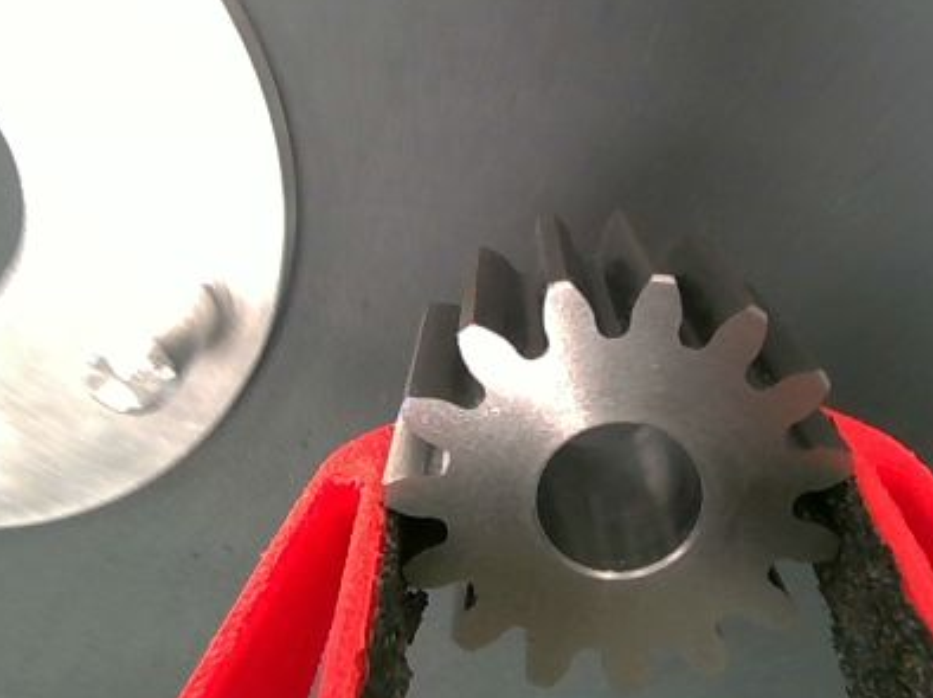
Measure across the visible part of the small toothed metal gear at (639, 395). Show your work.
True span ~ 4.1 cm
Endpoints: (572, 662), (676, 249)
Span in pixels = sqrt((676 - 572)**2 + (662 - 249)**2) = 426 px
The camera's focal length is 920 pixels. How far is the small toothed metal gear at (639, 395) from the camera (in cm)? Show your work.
Depth = focal length * true span / span in pixels = 920 * 4.1 / 426 = 8.9 cm
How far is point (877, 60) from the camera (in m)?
0.148
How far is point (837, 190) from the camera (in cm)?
15.5
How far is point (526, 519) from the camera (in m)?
0.080
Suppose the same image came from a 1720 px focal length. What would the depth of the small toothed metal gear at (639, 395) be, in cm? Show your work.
Depth = focal length * true span / span in pixels = 1720 * 4.1 / 426 = 16.6 cm
